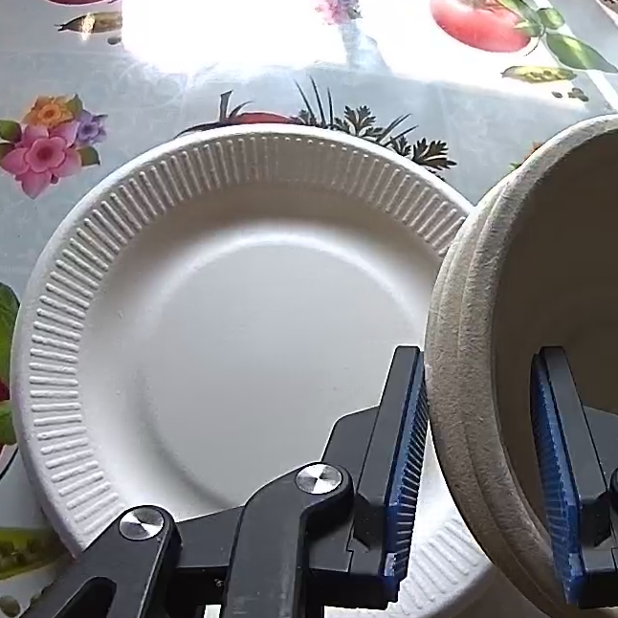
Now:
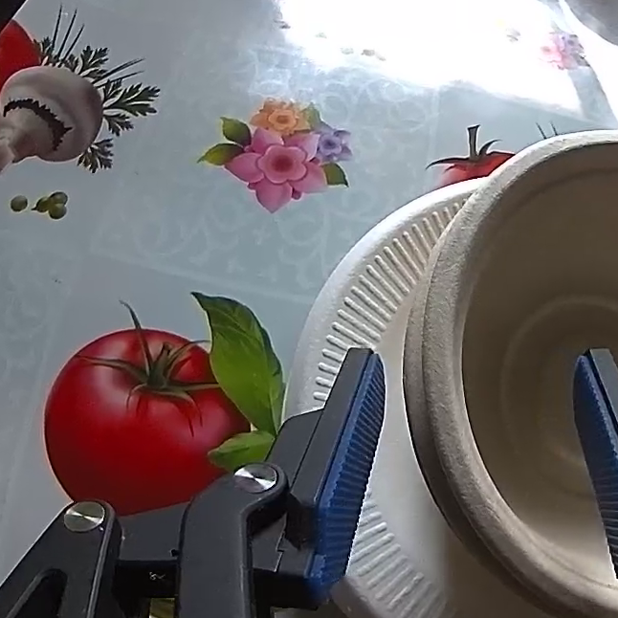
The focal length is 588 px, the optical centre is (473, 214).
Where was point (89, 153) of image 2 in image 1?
out of view
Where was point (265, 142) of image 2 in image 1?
[33, 136]
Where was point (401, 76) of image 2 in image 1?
[162, 55]
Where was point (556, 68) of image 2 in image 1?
[326, 24]
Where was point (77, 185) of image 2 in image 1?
out of view
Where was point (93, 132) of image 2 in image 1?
out of view
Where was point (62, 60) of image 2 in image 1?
out of view
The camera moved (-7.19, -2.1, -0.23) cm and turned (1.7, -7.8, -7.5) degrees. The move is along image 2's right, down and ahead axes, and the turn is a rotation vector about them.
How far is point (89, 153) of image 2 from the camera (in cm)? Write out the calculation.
In image 1: out of view, so can't triangulate
Depth by eye ≈ 19.7 cm
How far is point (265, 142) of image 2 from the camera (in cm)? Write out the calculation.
In image 1: (33, 136)
Lens distortion: too large to triangulate
Depth by eye ≈ 22.9 cm
